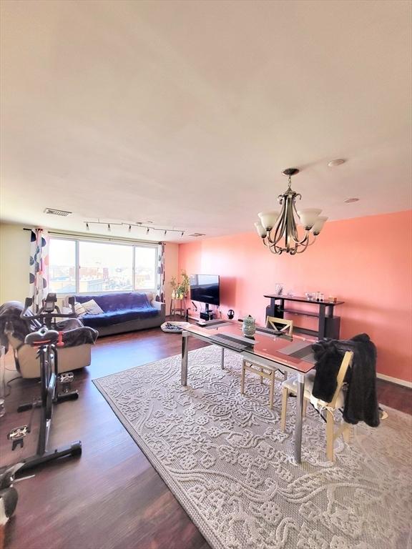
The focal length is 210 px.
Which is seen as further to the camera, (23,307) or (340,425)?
(23,307)

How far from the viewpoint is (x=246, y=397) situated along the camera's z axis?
2562mm

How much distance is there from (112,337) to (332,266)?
4567 millimetres

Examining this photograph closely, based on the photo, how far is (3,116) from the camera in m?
1.27

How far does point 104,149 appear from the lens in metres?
1.62

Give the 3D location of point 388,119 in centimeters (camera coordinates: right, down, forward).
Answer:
(104, -88, 123)

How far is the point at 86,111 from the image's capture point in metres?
1.23

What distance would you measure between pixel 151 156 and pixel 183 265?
5.34m

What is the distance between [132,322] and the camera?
201 inches

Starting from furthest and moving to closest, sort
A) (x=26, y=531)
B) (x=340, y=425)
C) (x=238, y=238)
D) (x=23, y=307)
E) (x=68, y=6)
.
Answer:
(x=238, y=238) > (x=23, y=307) > (x=340, y=425) > (x=26, y=531) > (x=68, y=6)

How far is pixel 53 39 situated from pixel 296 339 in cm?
281

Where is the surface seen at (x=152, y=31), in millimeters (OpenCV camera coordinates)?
(-200, -912, 804)

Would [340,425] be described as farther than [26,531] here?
Yes

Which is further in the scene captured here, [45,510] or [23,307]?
[23,307]

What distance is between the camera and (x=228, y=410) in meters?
2.32

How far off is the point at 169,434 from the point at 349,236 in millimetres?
3664

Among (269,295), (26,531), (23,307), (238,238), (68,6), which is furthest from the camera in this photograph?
(238,238)

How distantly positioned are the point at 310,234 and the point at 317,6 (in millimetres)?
3808

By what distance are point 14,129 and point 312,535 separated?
3063 millimetres

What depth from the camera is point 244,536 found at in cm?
124

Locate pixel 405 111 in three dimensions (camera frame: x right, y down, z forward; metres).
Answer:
(1.08, -0.88, 1.17)

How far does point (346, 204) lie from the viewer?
8.99ft

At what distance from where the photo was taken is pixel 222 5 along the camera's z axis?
2.34 feet
